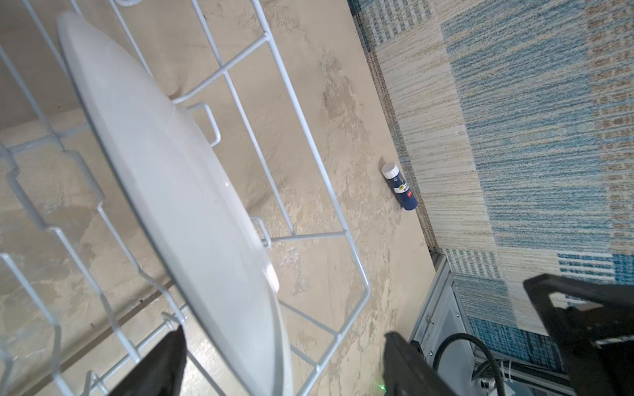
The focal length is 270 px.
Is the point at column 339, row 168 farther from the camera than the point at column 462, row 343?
Nope
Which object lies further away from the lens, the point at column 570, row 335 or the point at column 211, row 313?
point at column 570, row 335
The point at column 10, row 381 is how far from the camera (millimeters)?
146
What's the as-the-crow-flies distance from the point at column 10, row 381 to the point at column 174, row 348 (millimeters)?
181
